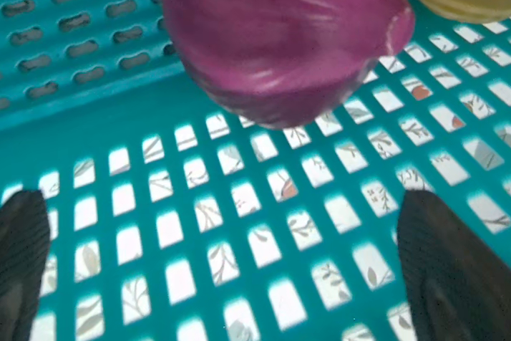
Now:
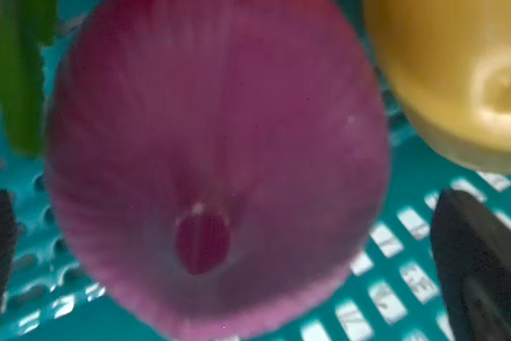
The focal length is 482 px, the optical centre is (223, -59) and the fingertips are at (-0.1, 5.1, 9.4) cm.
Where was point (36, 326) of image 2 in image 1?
[93, 99]
